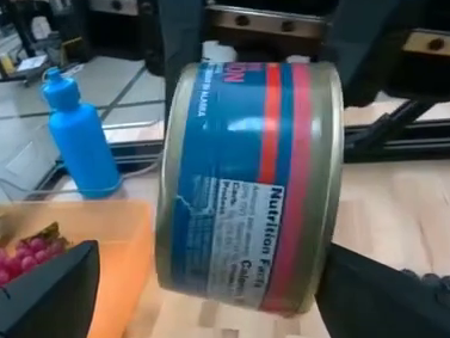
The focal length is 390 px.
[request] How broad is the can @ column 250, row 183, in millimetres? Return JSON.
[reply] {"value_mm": 45}
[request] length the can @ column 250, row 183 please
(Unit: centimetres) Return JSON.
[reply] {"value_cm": 7.0}
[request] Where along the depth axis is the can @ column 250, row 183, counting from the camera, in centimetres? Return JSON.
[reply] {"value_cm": 9.8}
